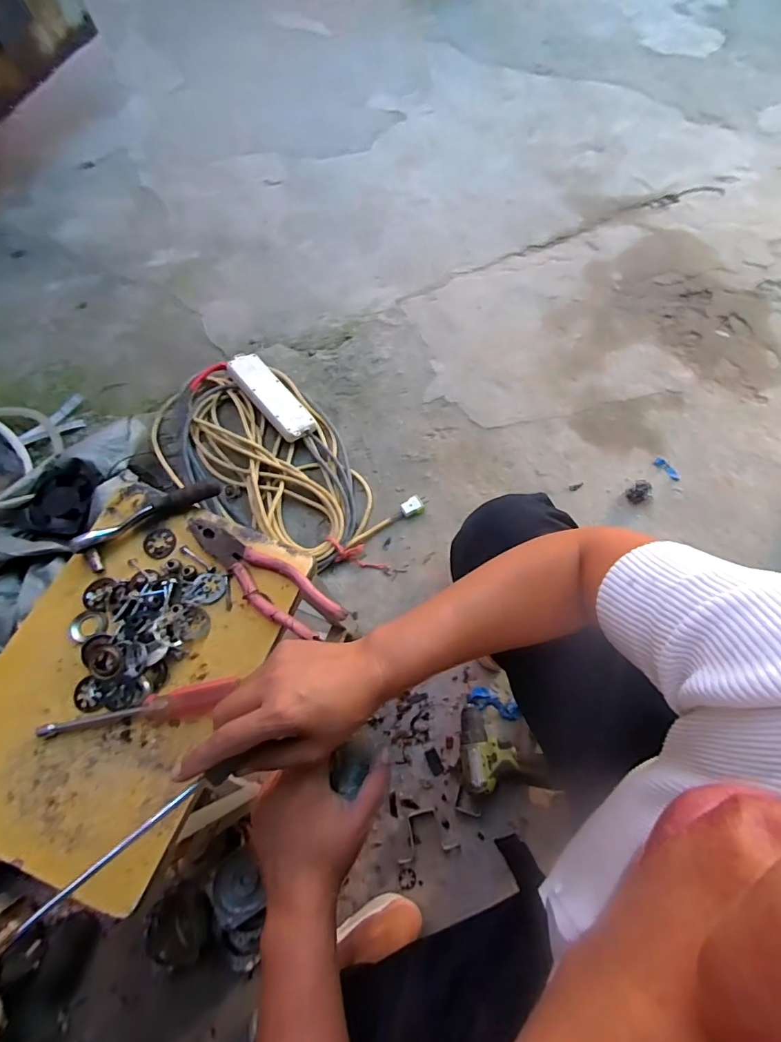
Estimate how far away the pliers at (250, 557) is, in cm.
47.0
